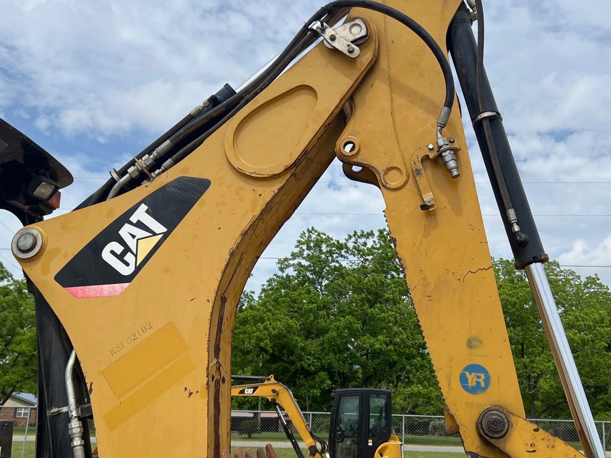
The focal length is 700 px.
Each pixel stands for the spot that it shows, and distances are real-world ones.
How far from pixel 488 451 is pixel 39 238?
2.12 m

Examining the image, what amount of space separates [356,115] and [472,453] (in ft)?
4.95

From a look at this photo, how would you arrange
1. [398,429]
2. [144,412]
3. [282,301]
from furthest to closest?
[282,301], [398,429], [144,412]

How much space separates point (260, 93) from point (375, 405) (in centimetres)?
952

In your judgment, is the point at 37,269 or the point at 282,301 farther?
the point at 282,301

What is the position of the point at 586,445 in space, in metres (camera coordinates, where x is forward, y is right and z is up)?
(2.78, 1.16, -0.89)

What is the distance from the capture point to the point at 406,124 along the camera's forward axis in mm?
3044

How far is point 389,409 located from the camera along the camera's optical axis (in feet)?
39.2

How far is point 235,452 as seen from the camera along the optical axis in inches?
123

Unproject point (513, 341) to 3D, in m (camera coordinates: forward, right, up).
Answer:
(30.34, 9.24, -5.01)

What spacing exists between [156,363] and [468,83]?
1.84m

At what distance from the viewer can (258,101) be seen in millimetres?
3137

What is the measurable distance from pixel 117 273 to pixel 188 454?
0.83 meters

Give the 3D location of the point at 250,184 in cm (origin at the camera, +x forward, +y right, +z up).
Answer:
(304, -24, 19)

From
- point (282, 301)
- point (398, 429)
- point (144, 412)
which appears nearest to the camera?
point (144, 412)

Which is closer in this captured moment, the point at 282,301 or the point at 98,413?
the point at 98,413

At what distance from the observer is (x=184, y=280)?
9.74 ft

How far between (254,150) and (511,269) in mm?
31685

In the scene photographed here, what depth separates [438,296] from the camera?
285 cm

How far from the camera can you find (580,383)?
275 centimetres

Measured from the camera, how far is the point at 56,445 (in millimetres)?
3093

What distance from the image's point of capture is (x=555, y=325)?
2841mm

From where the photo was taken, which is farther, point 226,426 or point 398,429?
point 398,429
